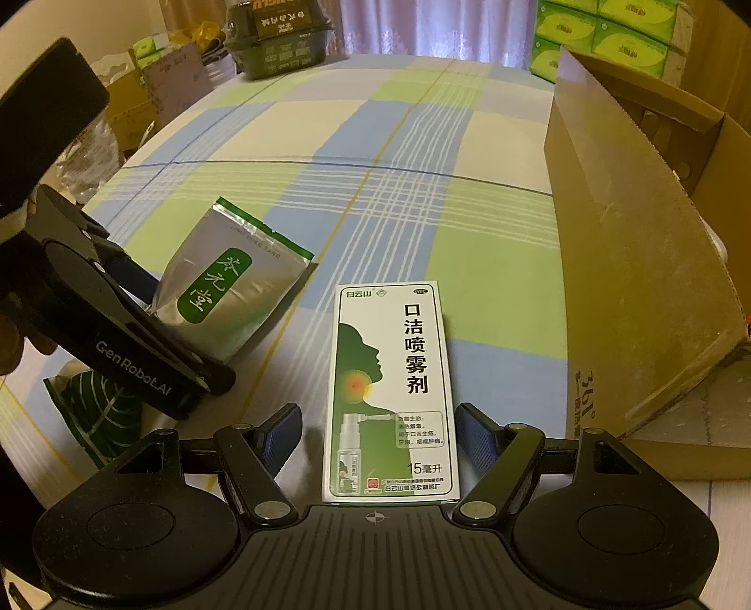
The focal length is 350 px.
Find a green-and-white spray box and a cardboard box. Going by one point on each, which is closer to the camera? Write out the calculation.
Green-and-white spray box: pixel (389, 450), depth ~ 13.7 cm
Cardboard box: pixel (661, 356), depth ~ 8.4 cm
Depths: 8.4 < 13.7
Answer: cardboard box
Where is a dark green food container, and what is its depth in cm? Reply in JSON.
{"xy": [272, 36], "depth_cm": 44.9}
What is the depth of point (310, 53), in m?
0.518
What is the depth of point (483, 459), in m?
0.108
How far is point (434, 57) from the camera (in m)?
0.539
